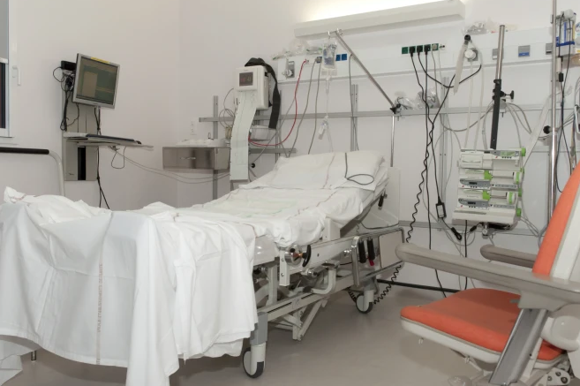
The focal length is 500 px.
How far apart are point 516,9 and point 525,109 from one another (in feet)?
2.53

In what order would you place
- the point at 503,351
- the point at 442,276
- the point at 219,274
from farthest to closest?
the point at 442,276, the point at 219,274, the point at 503,351

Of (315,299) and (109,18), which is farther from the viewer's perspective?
(109,18)

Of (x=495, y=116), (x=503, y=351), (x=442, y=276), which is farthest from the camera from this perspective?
(x=442, y=276)

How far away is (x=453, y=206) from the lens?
13.1 ft

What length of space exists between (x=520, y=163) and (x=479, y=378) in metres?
2.05

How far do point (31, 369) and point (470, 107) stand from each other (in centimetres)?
329

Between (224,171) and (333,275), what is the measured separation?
8.74 feet

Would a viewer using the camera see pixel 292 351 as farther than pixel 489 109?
No

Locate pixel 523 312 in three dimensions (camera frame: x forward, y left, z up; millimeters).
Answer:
(1388, -657, -335)

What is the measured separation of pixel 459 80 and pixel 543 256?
105 inches

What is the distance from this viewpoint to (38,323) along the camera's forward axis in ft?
6.54

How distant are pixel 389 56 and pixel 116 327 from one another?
127 inches

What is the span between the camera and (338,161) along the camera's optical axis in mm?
3483

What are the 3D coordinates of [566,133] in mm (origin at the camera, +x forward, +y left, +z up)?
(3557, -1991, 427)

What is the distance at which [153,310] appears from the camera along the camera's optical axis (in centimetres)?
165

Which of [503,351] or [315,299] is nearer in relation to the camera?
[503,351]

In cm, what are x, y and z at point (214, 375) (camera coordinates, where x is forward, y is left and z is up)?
(247, 37, -89)

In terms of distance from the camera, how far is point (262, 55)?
493cm

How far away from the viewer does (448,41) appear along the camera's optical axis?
12.9 ft

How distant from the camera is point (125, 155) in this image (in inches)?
192

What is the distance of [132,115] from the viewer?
16.2ft

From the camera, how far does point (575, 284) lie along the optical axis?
4.14 feet
